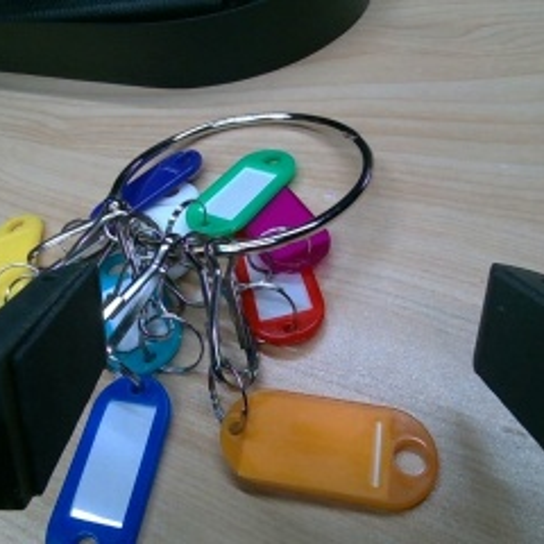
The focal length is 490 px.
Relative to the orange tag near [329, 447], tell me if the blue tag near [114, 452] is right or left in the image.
left
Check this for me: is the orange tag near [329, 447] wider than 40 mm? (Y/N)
N
